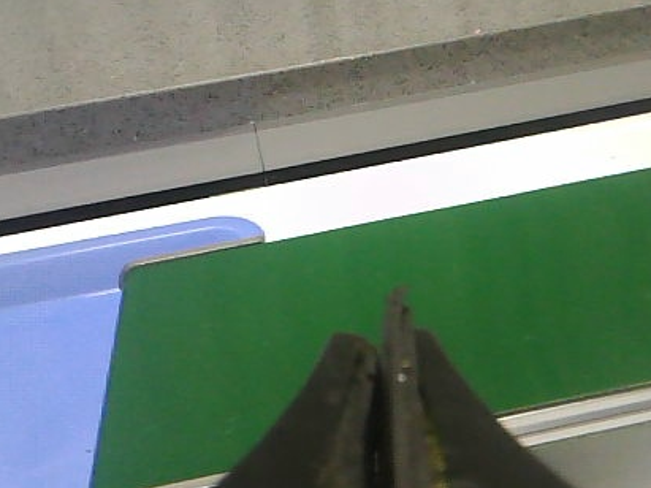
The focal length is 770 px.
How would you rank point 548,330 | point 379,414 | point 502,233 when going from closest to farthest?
point 379,414, point 548,330, point 502,233

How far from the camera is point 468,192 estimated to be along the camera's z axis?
567 mm

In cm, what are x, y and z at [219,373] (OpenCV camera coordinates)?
(-4.8, 5.9, 36.3)

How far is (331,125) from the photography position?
0.599 meters

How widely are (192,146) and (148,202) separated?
0.061 metres

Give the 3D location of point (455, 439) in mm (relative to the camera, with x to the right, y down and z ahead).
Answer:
(13, 20, 81)

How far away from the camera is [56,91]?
57.8 centimetres

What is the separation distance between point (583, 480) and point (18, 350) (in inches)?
13.28

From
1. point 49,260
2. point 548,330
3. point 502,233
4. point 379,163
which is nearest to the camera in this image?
point 548,330

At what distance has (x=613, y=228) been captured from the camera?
0.397 m

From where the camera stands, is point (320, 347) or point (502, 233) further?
point (502, 233)

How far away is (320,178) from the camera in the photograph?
2.011 ft

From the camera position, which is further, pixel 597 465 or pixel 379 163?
pixel 379 163

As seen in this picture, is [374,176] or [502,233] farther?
[374,176]

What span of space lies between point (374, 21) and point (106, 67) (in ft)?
0.692

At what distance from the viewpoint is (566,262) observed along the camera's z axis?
15.02 inches

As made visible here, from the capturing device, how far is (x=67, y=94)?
0.570 meters

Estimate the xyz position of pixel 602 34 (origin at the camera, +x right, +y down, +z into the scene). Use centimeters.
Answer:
(21.1, -16.0, 57.5)

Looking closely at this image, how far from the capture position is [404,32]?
1.930 ft

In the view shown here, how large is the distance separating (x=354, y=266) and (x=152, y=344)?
0.107 m

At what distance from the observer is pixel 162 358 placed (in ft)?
1.234

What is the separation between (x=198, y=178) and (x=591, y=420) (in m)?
0.379

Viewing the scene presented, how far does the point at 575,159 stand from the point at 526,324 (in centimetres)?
27.0
